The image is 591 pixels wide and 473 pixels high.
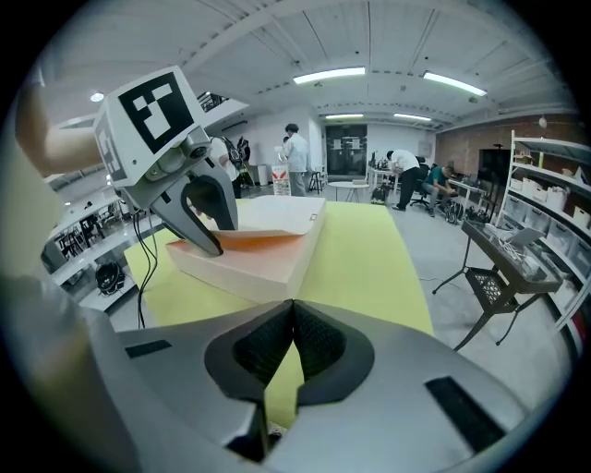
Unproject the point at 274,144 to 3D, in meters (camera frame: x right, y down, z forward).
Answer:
(-0.680, -2.961, 4.160)

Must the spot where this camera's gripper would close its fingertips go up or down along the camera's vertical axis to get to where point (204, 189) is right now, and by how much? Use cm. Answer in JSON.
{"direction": "up", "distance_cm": 10.6}

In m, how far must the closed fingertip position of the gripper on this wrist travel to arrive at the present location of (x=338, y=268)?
0.155

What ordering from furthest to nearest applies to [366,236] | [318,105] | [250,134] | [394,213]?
[250,134], [318,105], [394,213], [366,236]

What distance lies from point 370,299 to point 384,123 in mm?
6528

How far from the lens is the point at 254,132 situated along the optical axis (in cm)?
409.8

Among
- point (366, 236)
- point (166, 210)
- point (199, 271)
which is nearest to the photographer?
point (166, 210)

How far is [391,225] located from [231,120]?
5.762 m

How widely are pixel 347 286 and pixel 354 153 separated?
6.073 m

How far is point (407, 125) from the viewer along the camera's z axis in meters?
3.612

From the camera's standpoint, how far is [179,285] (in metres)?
0.205

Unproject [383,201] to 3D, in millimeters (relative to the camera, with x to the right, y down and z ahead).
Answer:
(2007, -715, 2809)

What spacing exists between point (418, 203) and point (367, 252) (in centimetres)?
419.2

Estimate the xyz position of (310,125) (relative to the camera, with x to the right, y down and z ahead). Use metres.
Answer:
(0.490, -3.402, 3.719)

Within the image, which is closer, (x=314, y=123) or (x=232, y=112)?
(x=232, y=112)

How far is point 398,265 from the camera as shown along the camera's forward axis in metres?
0.217

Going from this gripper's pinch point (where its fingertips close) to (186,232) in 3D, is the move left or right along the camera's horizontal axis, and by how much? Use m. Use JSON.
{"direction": "left", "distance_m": 0.105}

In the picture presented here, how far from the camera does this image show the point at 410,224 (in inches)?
80.30

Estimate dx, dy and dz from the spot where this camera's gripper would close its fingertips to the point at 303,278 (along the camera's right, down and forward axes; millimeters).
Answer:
(21, 22, 116)

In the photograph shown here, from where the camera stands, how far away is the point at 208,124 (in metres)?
3.423

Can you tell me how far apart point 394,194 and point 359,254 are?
382.0 centimetres

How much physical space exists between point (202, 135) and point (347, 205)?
51.6 centimetres

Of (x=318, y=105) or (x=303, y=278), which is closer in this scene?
(x=303, y=278)

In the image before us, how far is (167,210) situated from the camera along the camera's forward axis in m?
0.103

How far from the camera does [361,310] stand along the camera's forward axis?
160 millimetres

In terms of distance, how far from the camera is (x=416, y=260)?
129.3cm

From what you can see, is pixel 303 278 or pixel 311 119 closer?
pixel 303 278
